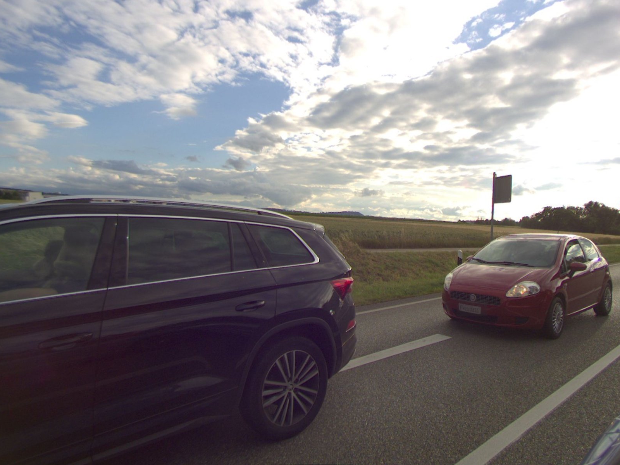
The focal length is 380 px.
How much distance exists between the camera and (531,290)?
5248 millimetres

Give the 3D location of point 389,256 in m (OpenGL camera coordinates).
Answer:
(3.15, -0.91, -15.21)

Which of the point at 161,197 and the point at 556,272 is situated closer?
the point at 161,197

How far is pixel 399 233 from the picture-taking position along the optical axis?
2414 cm

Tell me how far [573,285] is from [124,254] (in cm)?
591

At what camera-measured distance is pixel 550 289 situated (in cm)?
522

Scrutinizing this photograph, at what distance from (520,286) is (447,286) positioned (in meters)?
1.20

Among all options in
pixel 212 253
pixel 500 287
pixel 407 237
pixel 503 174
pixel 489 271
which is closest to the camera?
pixel 212 253

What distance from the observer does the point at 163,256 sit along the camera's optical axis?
99.8 inches

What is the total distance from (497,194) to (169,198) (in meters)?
14.8

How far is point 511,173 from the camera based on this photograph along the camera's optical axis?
14214mm

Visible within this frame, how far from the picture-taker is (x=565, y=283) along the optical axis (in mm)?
5465

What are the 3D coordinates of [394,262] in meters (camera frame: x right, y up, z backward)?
(3.22, -1.09, -14.59)

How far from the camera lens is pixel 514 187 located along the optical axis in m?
14.4

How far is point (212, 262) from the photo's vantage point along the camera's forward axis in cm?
261

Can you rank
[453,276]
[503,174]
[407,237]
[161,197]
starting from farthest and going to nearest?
[407,237], [503,174], [453,276], [161,197]

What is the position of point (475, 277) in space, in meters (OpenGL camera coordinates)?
(2.49, -0.65, -5.73)

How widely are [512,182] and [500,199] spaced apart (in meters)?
0.86

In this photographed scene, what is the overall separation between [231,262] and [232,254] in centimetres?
6

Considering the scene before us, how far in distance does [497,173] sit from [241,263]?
1458cm

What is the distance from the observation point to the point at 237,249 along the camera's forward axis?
9.18ft

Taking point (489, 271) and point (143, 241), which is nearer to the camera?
point (143, 241)

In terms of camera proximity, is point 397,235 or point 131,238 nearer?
point 131,238
